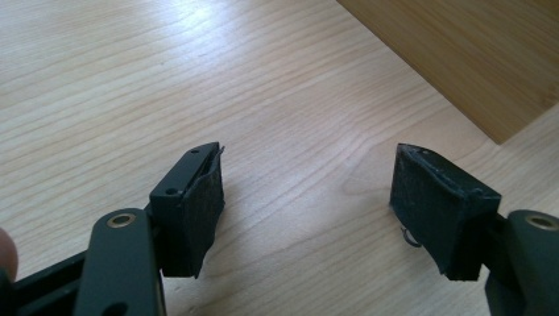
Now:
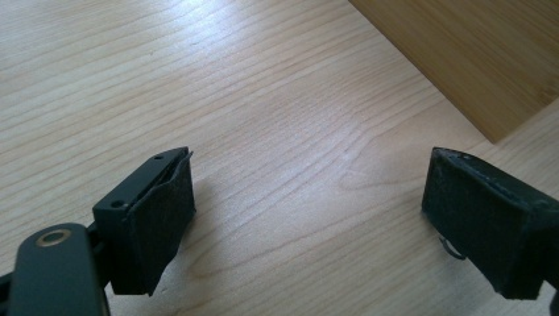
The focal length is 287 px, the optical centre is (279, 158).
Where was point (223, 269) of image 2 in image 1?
[235, 269]
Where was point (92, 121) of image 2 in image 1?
[106, 128]
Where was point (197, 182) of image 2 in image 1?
hidden
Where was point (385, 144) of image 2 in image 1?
[385, 152]
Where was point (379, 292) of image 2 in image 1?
[380, 291]
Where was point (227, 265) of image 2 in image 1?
[238, 265]
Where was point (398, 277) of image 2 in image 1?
[399, 276]
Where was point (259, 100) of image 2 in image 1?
[265, 109]
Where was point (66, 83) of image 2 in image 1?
[80, 91]
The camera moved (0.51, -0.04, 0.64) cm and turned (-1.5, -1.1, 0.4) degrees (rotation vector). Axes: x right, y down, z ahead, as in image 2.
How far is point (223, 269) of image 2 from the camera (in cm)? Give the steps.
Same point in image 1: (235, 269)
Lens distortion: small
With the camera's turn undone = (235, 269) rotated by (1.5, 1.1, -0.4) degrees = (242, 260)
Parallax in x = 242 − 223 = 19 px
Pixels from centre = 242 − 279 = -37 px
Depth = (focal length × move right − pixels from centre × move ahead) ÷ parallax = (287 × 0.51 − (-37) × 0.64) ÷ 19 = (146.37 − (-23.68)) ÷ 19 = 170.05 ÷ 19 = 9.0 cm
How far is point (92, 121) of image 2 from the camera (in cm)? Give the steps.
Same point in image 1: (106, 128)
Lens distortion: small
With the camera's turn undone = (106, 128) rotated by (1.5, 1.1, -0.4) degrees = (113, 122)
Parallax in x = 113 − 92 = 21 px
Pixels from centre = 113 − 279 = -166 px
Depth = (focal length × move right − pixels from centre × move ahead) ÷ parallax = (287 × 0.51 − (-166) × 0.64) ÷ 21 = (146.37 − (-106.24)) ÷ 21 = 252.61 ÷ 21 = 12.0 cm
